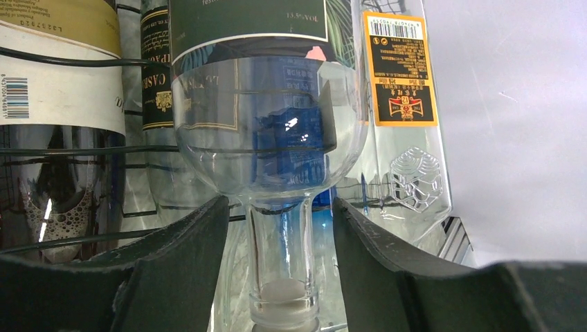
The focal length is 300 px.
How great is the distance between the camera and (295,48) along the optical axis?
0.339ft

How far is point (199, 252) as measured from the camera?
3.96 inches

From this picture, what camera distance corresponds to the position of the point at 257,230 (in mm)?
126

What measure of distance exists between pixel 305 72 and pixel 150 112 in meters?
0.138

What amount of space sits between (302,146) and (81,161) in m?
0.129

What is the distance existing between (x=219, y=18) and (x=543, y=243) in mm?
653

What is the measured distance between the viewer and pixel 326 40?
0.352ft

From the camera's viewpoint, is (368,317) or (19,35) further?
(19,35)

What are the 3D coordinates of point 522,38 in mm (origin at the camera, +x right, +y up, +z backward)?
(294, 166, -378)

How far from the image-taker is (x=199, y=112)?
109 mm

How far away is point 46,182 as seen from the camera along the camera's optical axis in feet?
0.490

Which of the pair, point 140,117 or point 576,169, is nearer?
point 140,117

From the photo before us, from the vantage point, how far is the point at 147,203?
249mm

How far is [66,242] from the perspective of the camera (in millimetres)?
154

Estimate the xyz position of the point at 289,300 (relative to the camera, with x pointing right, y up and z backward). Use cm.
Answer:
(-0.1, -5.7, -12.7)

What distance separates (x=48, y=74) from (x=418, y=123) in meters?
0.205

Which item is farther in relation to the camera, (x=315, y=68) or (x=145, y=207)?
(x=145, y=207)
